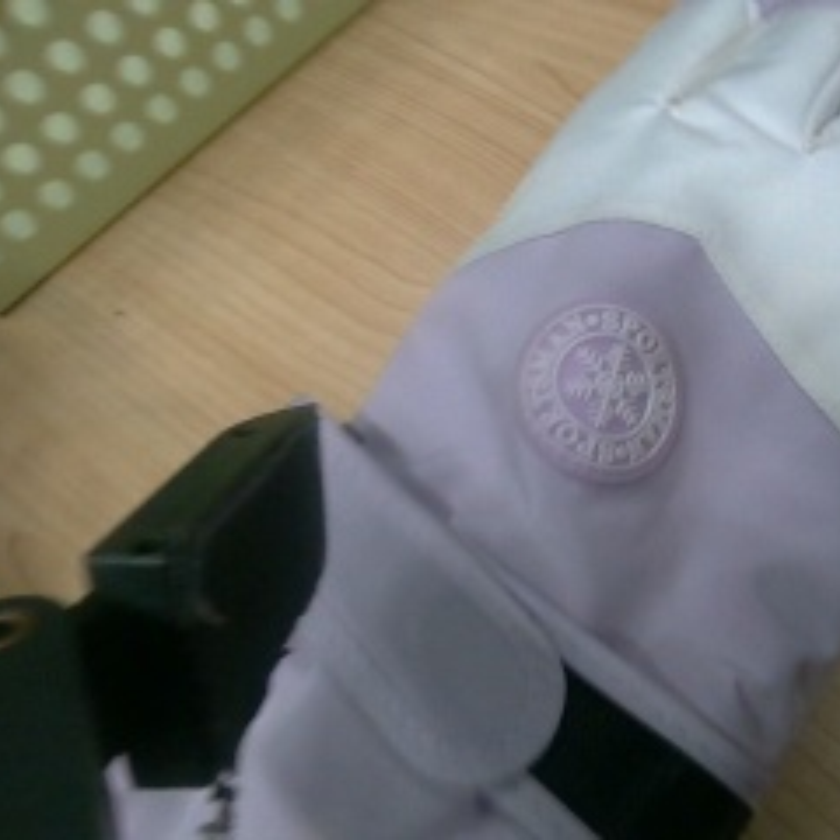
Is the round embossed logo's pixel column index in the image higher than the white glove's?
No.
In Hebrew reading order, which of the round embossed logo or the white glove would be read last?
The round embossed logo.
